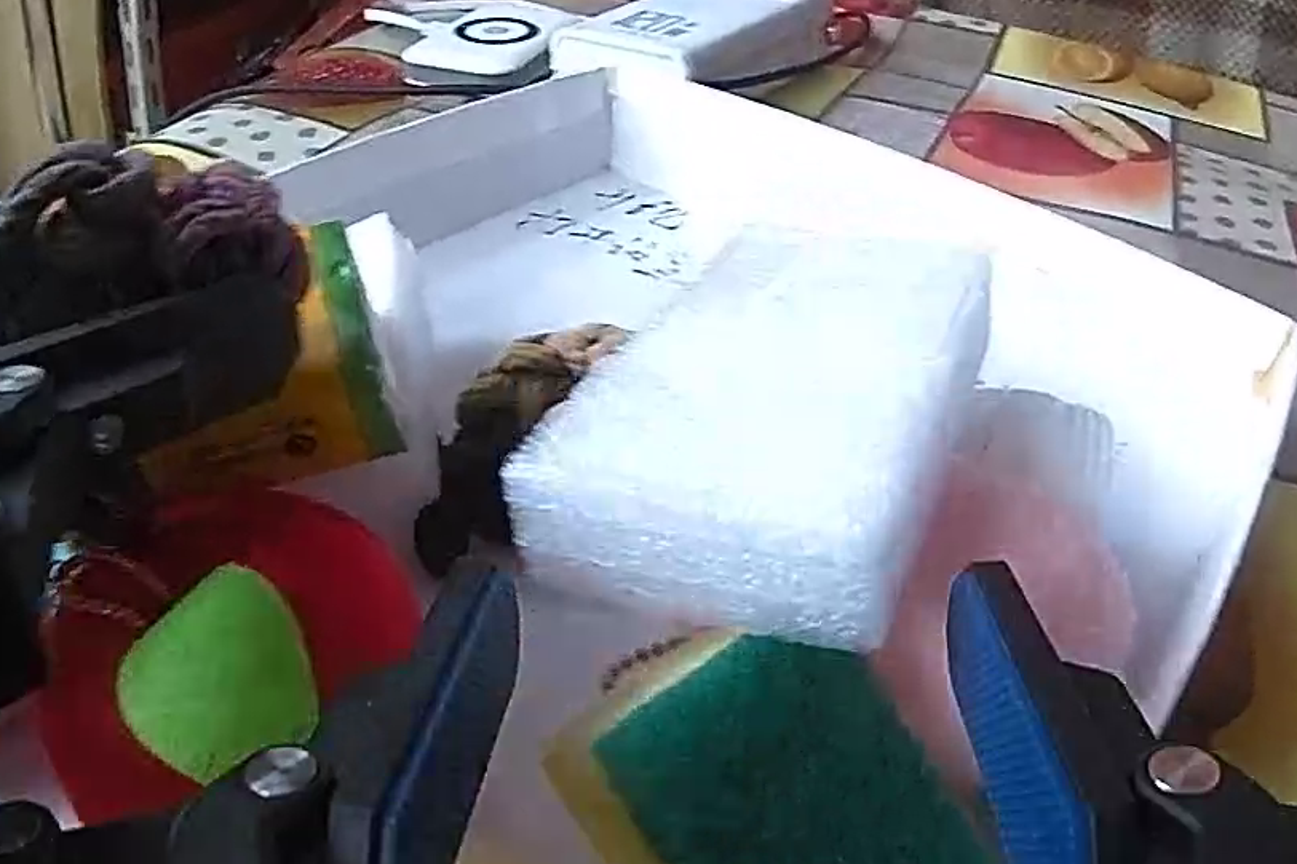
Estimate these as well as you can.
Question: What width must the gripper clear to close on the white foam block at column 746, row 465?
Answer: To grasp the white foam block at column 746, row 465, the gripper must open about 4.9 centimeters.

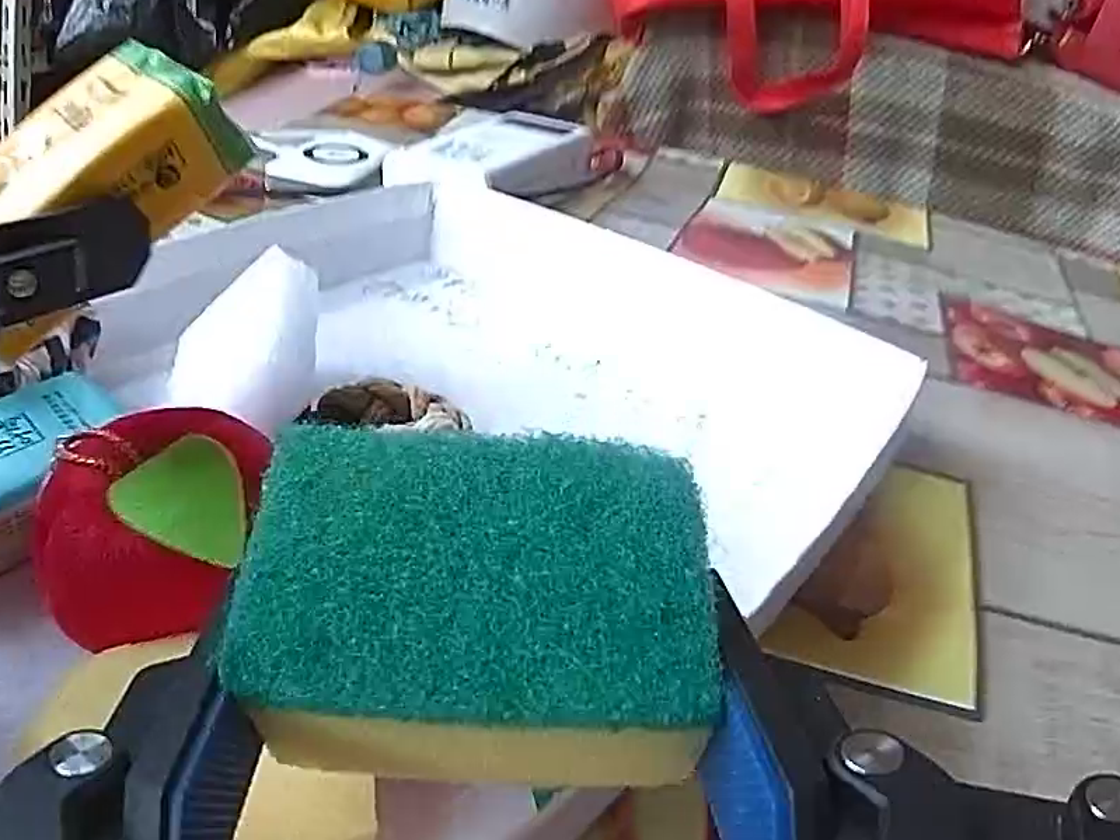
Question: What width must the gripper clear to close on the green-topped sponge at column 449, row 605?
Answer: To grasp the green-topped sponge at column 449, row 605, the gripper must open about 5.8 centimeters.

